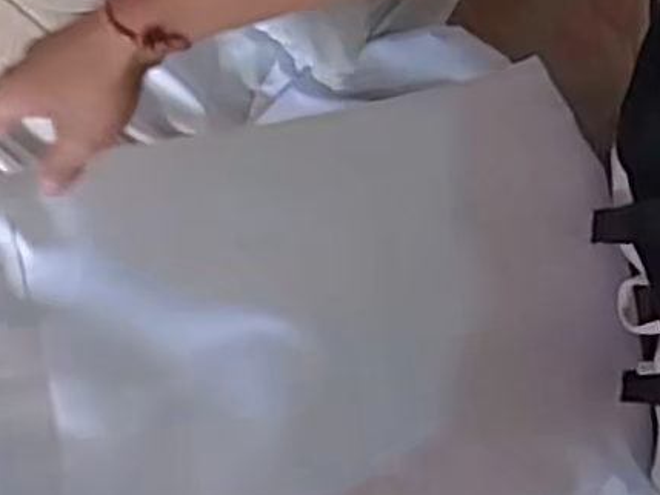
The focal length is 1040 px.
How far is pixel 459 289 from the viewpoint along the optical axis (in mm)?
711

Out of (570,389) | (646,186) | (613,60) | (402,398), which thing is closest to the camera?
(646,186)

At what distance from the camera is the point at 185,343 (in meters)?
0.686

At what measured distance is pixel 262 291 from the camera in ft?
2.271

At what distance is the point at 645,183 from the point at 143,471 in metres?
0.347

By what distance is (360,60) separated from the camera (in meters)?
0.831

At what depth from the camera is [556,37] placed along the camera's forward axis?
0.913m

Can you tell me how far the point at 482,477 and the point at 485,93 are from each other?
0.275m

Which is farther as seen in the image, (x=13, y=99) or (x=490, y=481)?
(x=490, y=481)

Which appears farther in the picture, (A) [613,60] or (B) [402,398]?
(A) [613,60]

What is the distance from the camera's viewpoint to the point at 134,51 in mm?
509

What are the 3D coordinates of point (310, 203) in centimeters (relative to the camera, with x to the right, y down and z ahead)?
(-1.3, -3.0, 71.3)

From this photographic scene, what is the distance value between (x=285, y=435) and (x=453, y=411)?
11.5 centimetres

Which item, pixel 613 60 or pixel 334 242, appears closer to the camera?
pixel 334 242

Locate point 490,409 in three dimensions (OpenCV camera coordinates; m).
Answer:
(0.111, 0.112, 0.722)

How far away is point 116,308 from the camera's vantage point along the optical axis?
0.690 m

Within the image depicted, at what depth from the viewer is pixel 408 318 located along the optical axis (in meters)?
0.698

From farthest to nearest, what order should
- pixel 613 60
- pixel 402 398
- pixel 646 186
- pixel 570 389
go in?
pixel 613 60, pixel 570 389, pixel 402 398, pixel 646 186

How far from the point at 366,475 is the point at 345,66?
333mm

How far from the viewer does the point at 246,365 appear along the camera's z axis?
679 mm

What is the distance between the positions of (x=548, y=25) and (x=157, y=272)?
17.11 inches

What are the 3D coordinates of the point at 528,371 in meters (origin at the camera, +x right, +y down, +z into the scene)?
(0.142, 0.088, 0.741)

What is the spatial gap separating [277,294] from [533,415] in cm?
20.7
